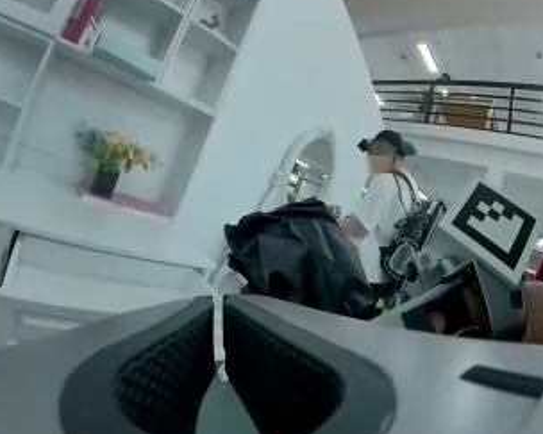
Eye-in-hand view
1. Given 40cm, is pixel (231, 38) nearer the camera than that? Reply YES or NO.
NO.
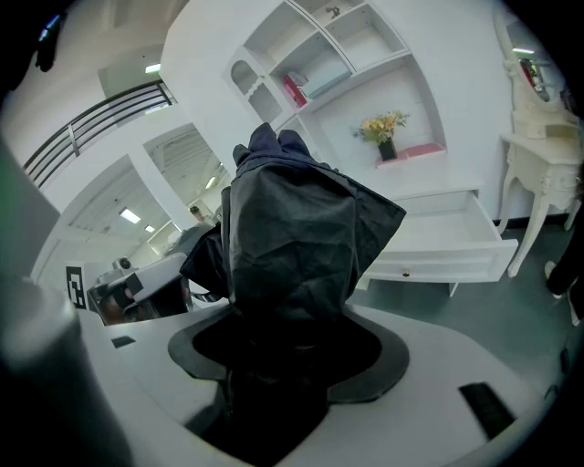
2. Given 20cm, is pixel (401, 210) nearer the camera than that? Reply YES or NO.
YES.
